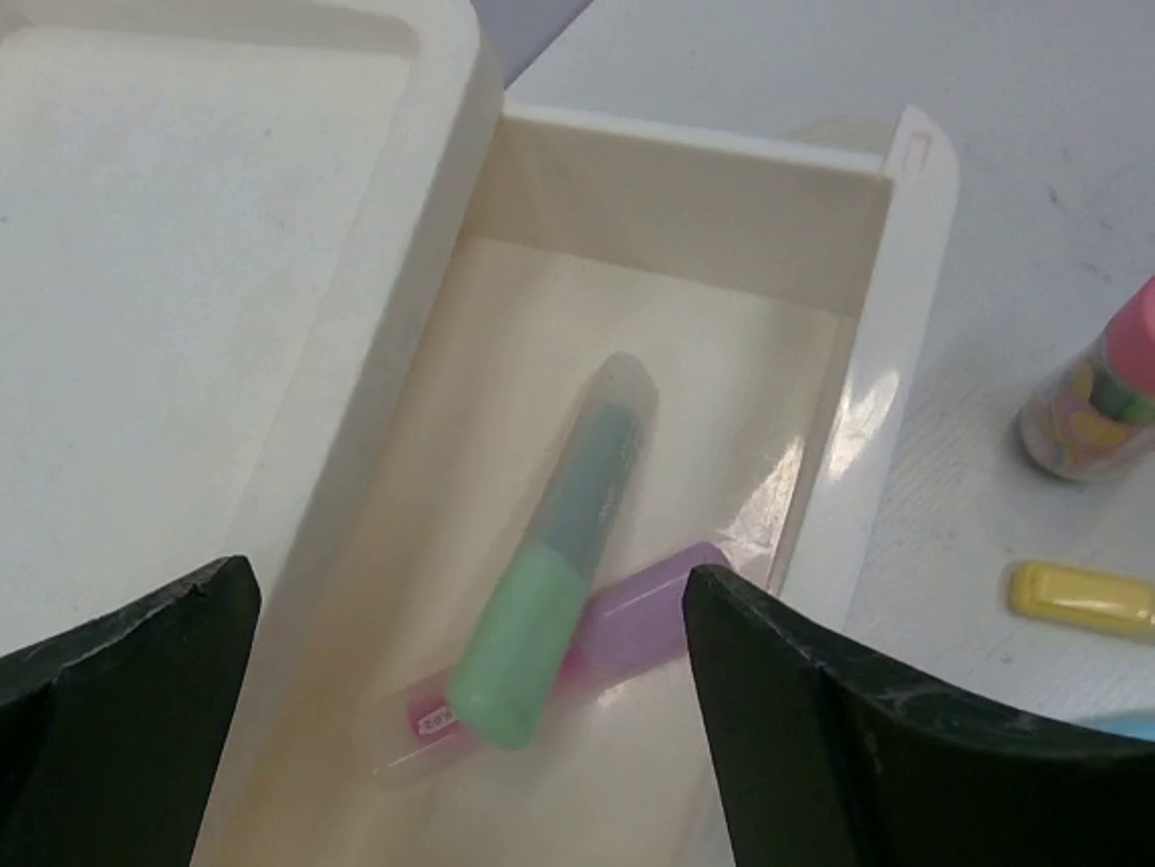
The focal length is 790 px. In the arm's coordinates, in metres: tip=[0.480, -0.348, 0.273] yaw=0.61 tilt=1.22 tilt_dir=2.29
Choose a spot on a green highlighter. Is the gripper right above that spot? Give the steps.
Green highlighter: at (561, 585)
Going straight down, the gripper lands at: (548, 632)
Error right in the image ~ 0.002 m
Error up in the image ~ 0.013 m
Image right, in the arm's axes = (cos(yaw), sin(yaw)) = (cos(0.61), sin(0.61)) = (0.820, 0.573)
Image up, in the arm's axes = (-sin(yaw), cos(yaw)) = (-0.573, 0.820)
Move = error right * image right + error up * image up = 0.002 * (0.820, 0.573) + 0.013 * (-0.573, 0.820) = (-0.006, 0.012) m
Target = tip + move = (0.480, -0.348) + (-0.006, 0.012) = (0.474, -0.336) m
Length of the move = sqrt((-0.006)**2 + 0.012**2) = 0.013 m
Lined up (within 0.02 m)? 0.013 < 0.02, so yes
